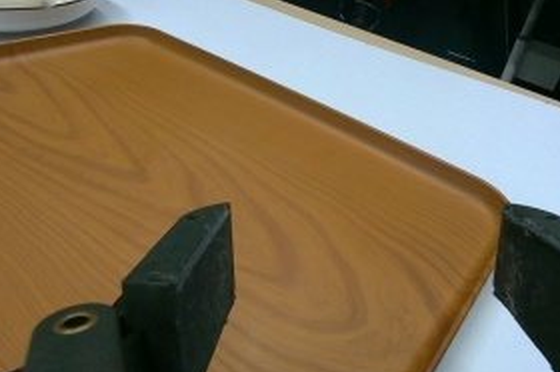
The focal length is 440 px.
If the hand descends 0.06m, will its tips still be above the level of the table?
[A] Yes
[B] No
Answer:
A
